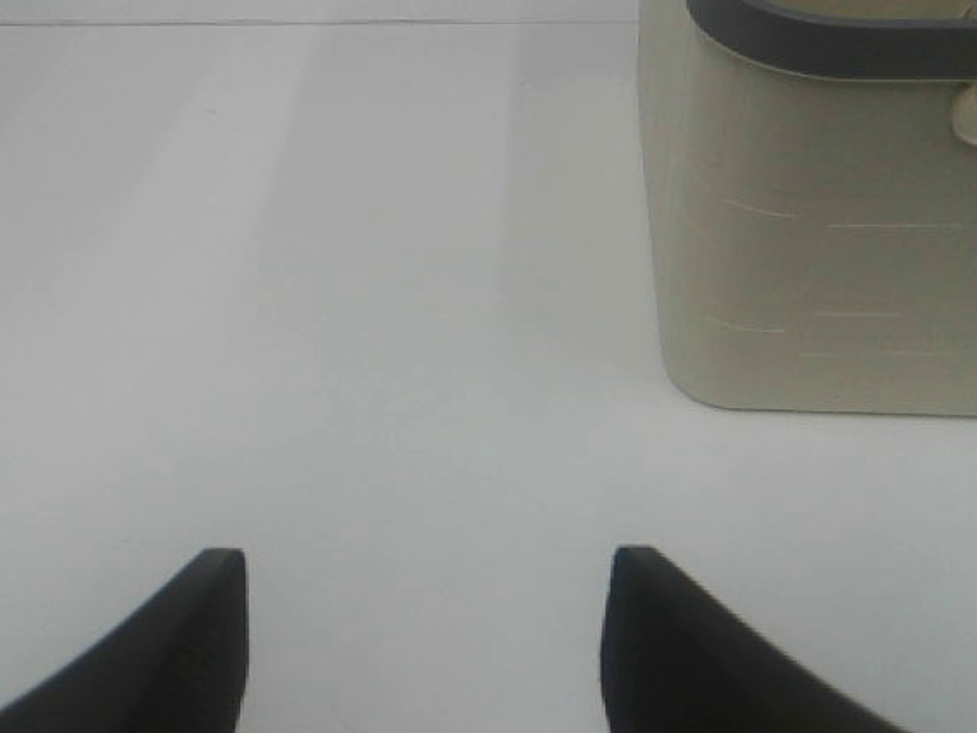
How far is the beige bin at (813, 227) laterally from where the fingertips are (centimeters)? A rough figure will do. right 15
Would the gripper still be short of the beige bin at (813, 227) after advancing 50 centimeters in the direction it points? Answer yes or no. no
